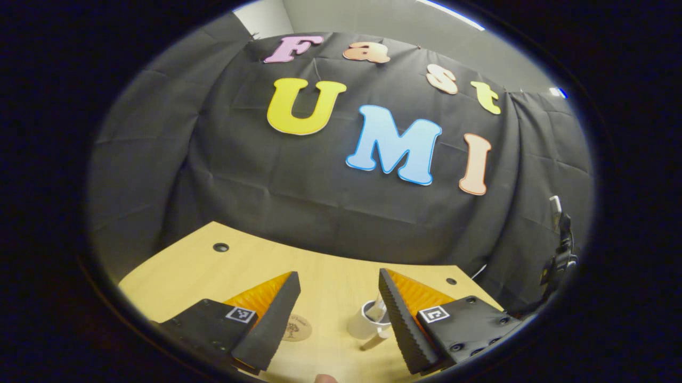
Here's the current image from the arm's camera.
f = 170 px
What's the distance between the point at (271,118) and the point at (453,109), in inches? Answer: roughly 39.2 in
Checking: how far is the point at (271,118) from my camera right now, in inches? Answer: 29.3 in.
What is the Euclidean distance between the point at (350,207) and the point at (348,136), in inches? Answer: approx 14.6 in
